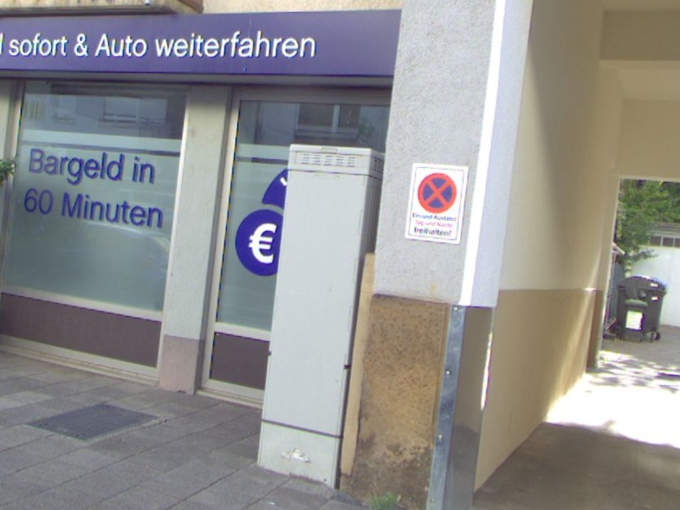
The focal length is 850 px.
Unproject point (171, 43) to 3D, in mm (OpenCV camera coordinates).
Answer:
(-1290, -1564, 6442)

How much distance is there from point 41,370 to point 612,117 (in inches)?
336

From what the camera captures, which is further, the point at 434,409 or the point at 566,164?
the point at 566,164

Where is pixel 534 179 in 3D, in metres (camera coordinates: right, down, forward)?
(1.31, -0.50, 6.18)

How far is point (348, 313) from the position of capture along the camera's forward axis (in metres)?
4.95

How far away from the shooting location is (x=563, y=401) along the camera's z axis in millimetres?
9920

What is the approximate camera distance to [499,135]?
15.4 ft

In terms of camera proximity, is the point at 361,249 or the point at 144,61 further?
the point at 144,61

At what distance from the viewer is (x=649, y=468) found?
22.8 ft

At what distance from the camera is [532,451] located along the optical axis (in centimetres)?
702

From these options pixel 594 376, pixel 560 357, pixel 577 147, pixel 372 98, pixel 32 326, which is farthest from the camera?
pixel 594 376

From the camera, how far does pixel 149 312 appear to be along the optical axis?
7.04m

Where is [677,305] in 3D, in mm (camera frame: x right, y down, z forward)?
(10317, 1512, 28446)

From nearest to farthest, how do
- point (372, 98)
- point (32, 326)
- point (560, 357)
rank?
1. point (372, 98)
2. point (32, 326)
3. point (560, 357)

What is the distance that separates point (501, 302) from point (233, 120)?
9.26 ft

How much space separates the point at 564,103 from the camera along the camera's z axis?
730cm

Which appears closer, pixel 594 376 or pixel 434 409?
pixel 434 409

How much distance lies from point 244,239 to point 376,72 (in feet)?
5.65

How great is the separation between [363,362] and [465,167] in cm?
117

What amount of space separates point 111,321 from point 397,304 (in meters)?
3.31

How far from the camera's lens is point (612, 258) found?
48.0ft

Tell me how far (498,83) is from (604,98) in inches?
256

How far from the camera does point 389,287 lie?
4.83 metres
